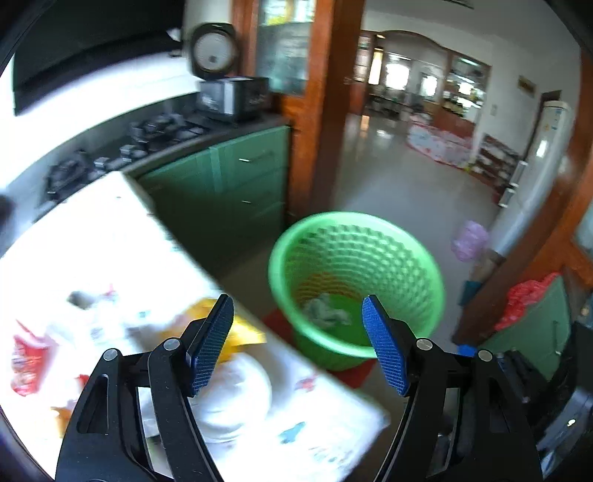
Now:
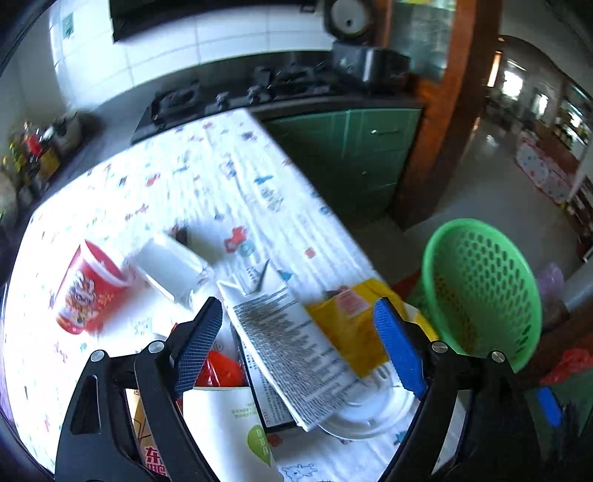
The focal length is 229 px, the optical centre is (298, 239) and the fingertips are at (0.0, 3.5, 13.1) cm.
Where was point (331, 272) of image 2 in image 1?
[182, 301]
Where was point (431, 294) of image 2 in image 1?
[283, 296]
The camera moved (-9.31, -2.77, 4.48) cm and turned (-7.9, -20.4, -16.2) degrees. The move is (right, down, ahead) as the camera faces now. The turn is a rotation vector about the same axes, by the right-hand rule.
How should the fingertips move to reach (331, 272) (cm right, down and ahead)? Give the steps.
Match in image 1: (182, 301)
Lens distortion: too large to triangulate
Estimated depth ≈ 24.3 cm
Right of the camera = (x - centre x) · depth / focal length = (331 - 298) · 24.3 / 229 = 3.5 cm
Down from the camera = (y - centre y) · depth / focal length = (272 - 239) · 24.3 / 229 = 3.5 cm
From the fingertips = (right, down, depth) - fingertips = (3.5, 3.5, 24.3) - (0.0, 3.5, 13.1) = (3.5, 0.0, 11.2) cm
Would the fingertips close on that exact spot? no
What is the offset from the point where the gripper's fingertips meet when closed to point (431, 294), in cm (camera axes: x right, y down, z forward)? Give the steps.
Match in image 1: (283, 296)
Lens distortion: too large to triangulate
Estimated depth ≈ 23.8 cm
Right of the camera ≈ 16.1 cm
Down from the camera ≈ 6.7 cm
From the fingertips = (right, down, depth) - fingertips = (16.1, 6.7, 23.8) - (0.0, 3.5, 13.1) = (16.1, 3.2, 10.7) cm
Would the fingertips close on that exact spot? no
